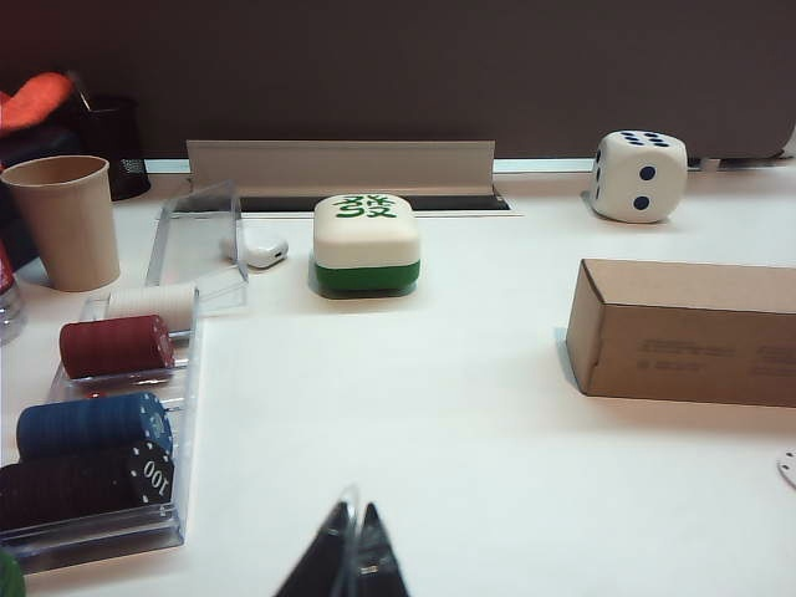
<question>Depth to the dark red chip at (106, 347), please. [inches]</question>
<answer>13.1</answer>
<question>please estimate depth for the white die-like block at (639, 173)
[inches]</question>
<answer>23.1</answer>
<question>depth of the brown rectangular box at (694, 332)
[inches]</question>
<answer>13.1</answer>
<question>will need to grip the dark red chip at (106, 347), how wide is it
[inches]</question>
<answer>1.3</answer>
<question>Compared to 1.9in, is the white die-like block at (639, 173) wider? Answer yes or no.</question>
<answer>yes</answer>
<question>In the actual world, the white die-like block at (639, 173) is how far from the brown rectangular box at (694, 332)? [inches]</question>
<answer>11.9</answer>
